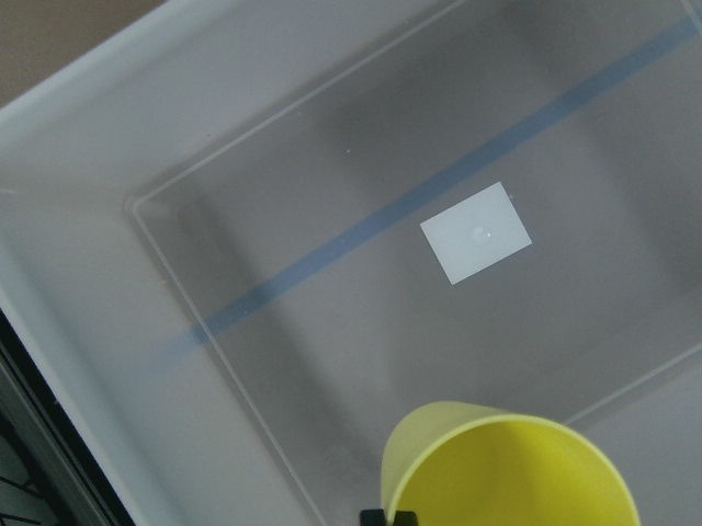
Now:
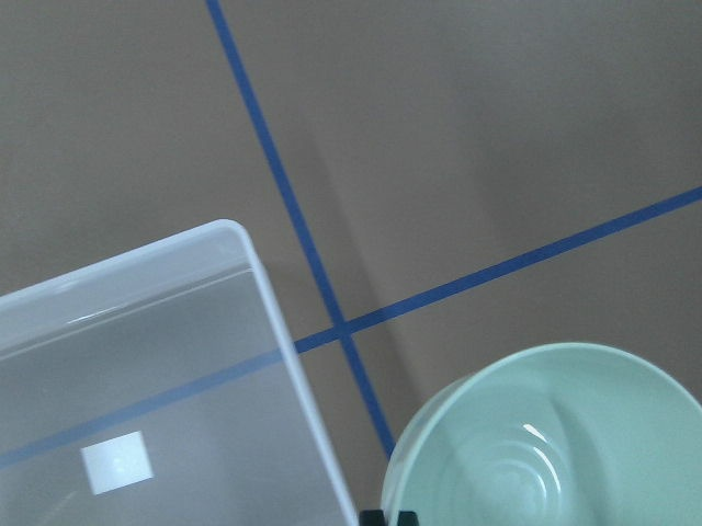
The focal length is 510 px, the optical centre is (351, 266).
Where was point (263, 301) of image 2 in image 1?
out of view
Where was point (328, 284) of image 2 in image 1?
out of view
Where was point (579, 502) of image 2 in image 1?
out of view
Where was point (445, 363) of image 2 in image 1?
out of view
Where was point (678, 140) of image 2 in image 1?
out of view
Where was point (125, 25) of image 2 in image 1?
out of view
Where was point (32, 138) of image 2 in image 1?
out of view
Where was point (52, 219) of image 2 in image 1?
out of view
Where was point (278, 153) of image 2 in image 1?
out of view
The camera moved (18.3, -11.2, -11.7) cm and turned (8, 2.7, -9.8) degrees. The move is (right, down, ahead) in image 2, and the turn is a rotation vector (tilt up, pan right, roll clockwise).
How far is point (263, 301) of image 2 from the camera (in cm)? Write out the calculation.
In image 1: out of view, so can't triangulate
Estimated depth: about 39.0 cm
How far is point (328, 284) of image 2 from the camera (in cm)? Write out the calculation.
In image 1: out of view, so can't triangulate
Estimated depth: about 39.2 cm
